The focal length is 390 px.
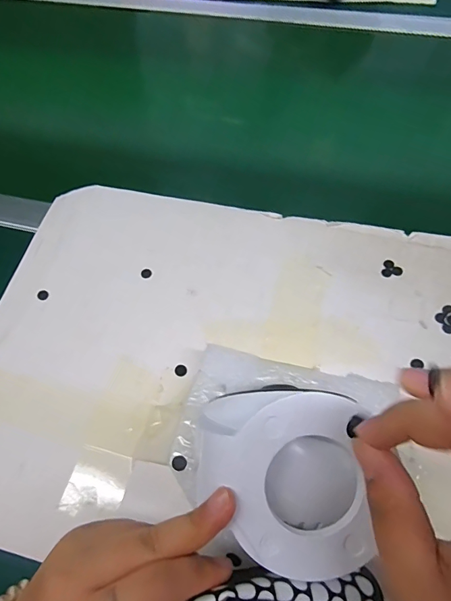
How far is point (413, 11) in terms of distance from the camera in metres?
0.628

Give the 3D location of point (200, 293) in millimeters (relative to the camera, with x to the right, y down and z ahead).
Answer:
(-25, -6, 374)

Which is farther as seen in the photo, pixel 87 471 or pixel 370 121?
pixel 370 121

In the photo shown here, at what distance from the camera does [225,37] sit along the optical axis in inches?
39.62

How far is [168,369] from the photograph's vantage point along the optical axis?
33.5cm

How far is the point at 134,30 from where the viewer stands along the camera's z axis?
3.515 ft

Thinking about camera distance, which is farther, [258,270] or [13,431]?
[258,270]

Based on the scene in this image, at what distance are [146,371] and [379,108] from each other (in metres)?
1.111

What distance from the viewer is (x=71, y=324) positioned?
0.360m

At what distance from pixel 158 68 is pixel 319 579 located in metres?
1.225

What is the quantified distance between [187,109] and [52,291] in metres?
0.933

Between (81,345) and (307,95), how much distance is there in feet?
3.420

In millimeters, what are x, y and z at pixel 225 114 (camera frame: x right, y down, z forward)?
(-3, -519, 1137)

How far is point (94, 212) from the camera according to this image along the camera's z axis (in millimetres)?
416

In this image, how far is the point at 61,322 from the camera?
0.361 meters

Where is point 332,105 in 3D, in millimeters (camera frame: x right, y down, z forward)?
(292, -536, 1139)

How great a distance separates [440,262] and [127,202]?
317 millimetres

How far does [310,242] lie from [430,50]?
0.953 metres

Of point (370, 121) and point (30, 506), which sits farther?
point (370, 121)

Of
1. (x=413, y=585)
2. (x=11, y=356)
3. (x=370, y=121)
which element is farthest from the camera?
(x=370, y=121)

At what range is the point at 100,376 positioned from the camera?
335mm

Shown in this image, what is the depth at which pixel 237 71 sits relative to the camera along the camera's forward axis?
3.497 feet

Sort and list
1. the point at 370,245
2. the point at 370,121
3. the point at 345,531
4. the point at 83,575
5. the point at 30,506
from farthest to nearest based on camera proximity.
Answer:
the point at 370,121 > the point at 370,245 > the point at 30,506 > the point at 345,531 > the point at 83,575
